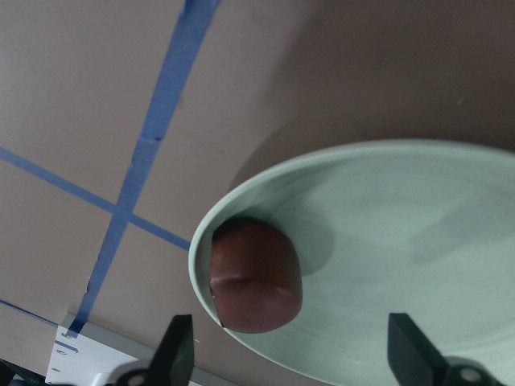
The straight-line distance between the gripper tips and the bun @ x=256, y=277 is 2.8 centimetres.
